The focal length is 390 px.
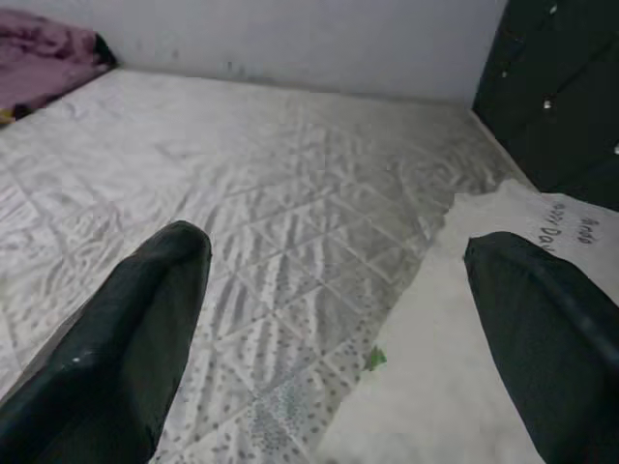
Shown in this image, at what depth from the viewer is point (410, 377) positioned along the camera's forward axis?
36.9cm

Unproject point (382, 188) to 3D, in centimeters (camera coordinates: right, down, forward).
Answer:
(16.0, -8.6, 85.3)

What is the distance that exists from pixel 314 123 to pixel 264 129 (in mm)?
148

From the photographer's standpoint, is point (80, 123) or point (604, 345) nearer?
point (604, 345)

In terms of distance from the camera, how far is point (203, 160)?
0.879 metres

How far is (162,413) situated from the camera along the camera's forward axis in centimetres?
7.5

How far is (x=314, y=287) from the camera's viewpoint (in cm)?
60.4

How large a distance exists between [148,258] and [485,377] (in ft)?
1.156

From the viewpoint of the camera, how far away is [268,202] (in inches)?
30.45

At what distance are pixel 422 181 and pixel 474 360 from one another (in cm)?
58.9

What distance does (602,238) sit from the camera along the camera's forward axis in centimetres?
48.8

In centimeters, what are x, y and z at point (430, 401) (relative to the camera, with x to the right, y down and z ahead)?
(10.7, 15.1, 34.5)

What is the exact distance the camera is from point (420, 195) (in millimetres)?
846

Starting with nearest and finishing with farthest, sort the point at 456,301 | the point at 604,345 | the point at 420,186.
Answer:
the point at 604,345
the point at 456,301
the point at 420,186

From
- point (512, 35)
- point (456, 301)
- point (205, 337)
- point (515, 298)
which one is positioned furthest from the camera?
point (512, 35)

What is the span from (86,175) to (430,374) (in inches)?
29.57

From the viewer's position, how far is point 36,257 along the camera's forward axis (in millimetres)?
606

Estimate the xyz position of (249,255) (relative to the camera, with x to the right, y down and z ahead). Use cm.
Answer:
(-9.7, 4.4, 64.8)

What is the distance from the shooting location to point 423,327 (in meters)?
0.415

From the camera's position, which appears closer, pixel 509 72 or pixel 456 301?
pixel 456 301

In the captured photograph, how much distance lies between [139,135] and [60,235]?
38.1 centimetres

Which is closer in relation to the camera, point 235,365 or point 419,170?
point 235,365

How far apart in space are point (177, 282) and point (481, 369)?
1.147 ft
